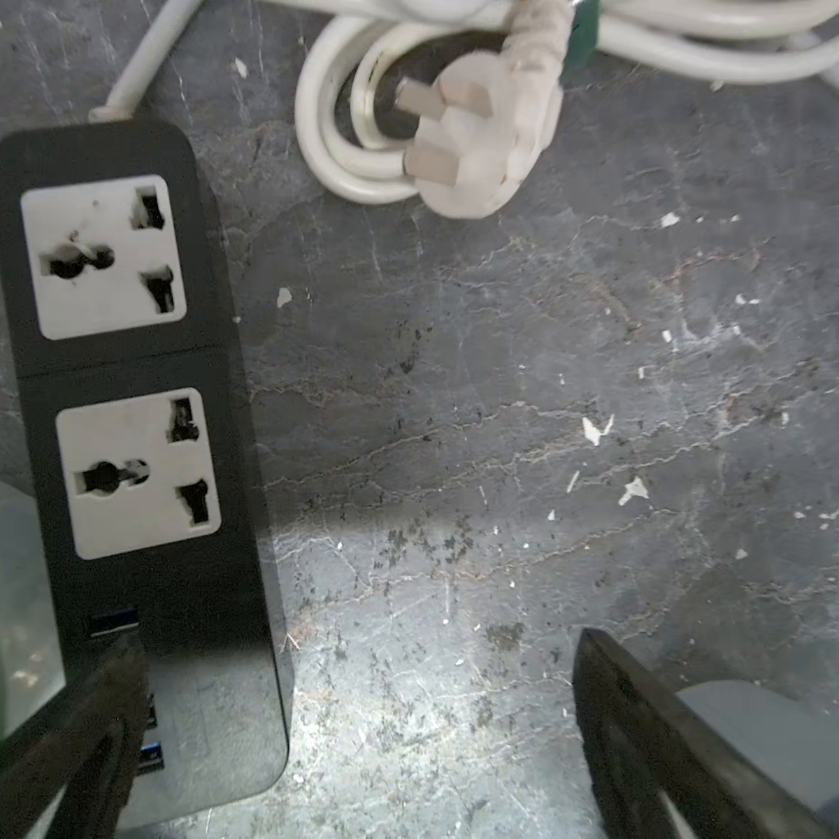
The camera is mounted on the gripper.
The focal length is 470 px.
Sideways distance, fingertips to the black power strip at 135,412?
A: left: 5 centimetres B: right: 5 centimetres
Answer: A
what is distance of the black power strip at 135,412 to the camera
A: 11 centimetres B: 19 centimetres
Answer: A
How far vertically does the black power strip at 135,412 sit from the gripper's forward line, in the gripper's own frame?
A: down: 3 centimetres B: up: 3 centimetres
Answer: B
